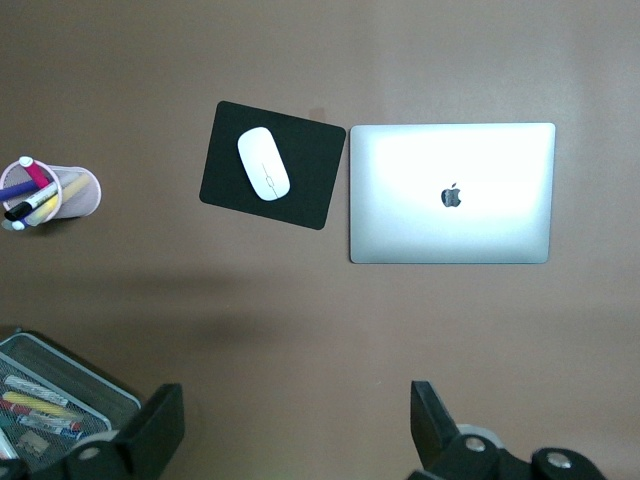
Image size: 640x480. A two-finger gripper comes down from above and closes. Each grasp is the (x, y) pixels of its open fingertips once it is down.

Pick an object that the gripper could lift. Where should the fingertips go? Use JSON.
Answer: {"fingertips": [[243, 174], [287, 155]]}

